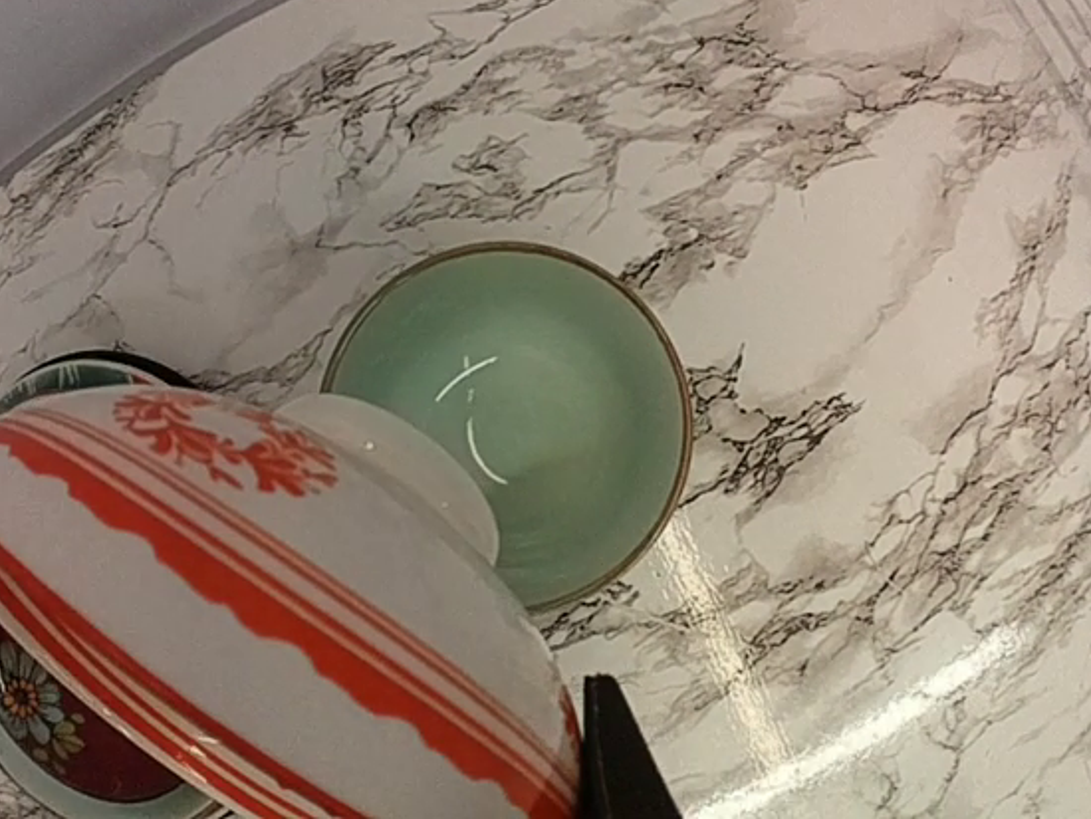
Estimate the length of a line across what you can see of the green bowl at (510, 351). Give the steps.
Physical size ≈ 11.5 cm
Edge pixels: (411, 270), (657, 531)
Apparent size = √((657 - 411)² + (531 - 270)²) = 359 px
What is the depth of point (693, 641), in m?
0.250
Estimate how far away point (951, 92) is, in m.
0.289
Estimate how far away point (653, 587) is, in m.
0.255
